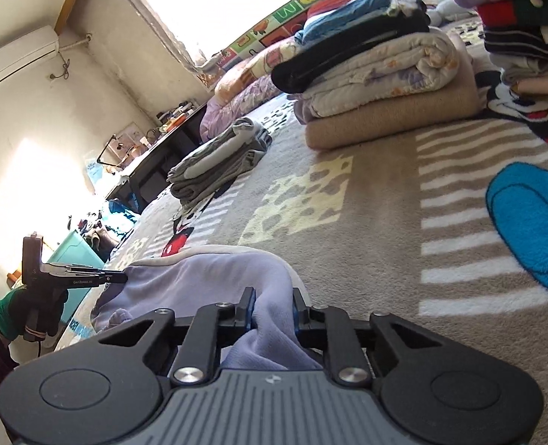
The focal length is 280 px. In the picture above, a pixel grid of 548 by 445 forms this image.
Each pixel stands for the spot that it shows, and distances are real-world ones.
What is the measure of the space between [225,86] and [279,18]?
54.1 centimetres

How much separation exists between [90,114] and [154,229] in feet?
5.979

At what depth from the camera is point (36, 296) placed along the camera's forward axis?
0.297 metres

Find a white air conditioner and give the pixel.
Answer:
(15, 61)

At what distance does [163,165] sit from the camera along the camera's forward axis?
7.519ft

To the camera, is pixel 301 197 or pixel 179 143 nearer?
pixel 301 197

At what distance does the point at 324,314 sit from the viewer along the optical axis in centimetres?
9.2

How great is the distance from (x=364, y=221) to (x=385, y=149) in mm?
115

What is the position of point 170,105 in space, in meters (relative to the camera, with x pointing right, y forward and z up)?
(-0.862, 2.079, 0.983)

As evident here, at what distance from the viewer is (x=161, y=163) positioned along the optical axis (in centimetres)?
225.9

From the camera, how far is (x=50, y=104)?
5.018 feet

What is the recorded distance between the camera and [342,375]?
0.181 ft

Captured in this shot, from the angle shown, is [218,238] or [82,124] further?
[82,124]

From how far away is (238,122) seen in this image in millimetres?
556

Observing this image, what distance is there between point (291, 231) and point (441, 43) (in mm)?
259

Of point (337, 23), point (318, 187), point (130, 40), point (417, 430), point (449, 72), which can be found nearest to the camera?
point (417, 430)

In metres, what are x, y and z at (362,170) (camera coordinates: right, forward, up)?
(0.097, 0.294, 0.057)

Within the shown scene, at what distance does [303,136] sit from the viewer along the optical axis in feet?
1.611
